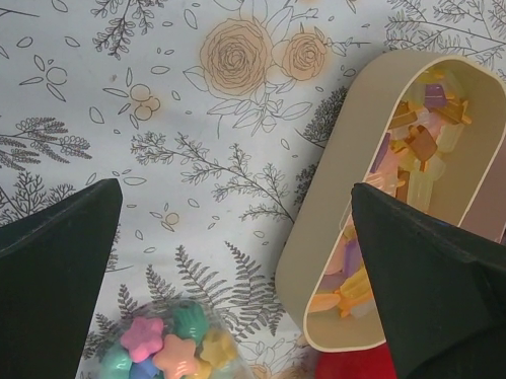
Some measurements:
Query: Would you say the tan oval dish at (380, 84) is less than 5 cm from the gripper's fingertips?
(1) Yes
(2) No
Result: 2
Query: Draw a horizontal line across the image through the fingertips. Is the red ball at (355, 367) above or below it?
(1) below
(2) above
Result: 1
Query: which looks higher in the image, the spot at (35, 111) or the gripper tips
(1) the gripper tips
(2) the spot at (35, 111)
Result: 2
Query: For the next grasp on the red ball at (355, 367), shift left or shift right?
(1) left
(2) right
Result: 2
